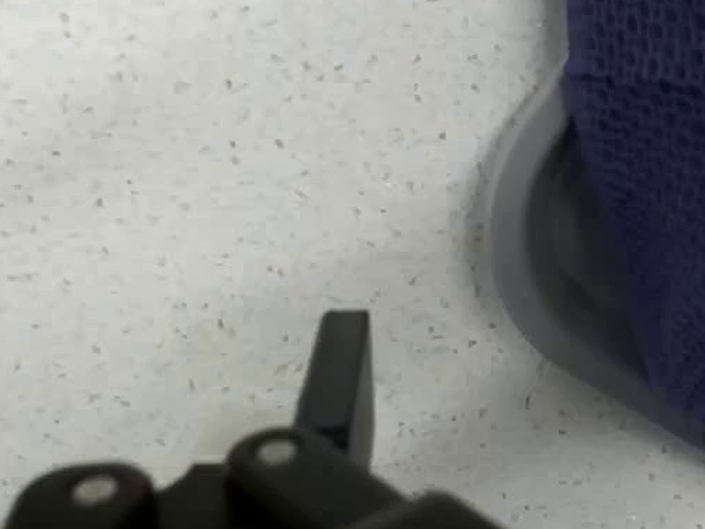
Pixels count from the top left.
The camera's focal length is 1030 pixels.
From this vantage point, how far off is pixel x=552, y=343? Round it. 29 cm.
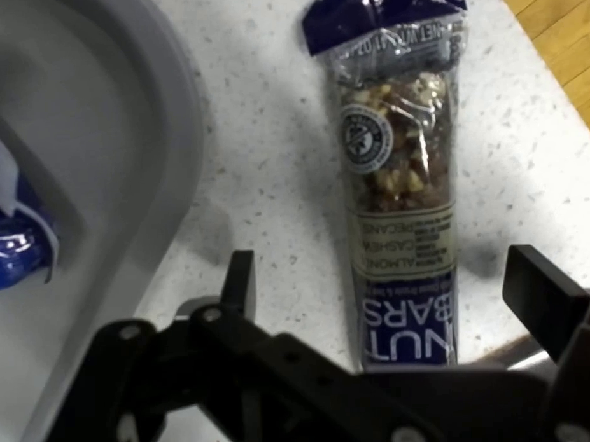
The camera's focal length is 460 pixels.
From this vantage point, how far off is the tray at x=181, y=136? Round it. 14 cm.
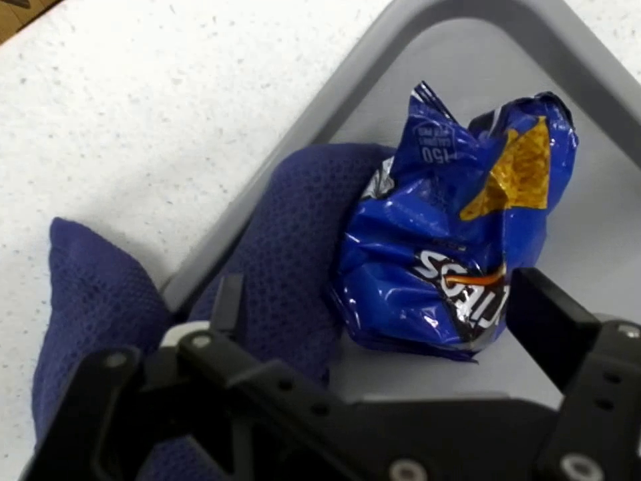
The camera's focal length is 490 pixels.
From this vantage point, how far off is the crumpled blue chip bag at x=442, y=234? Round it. 21 cm.
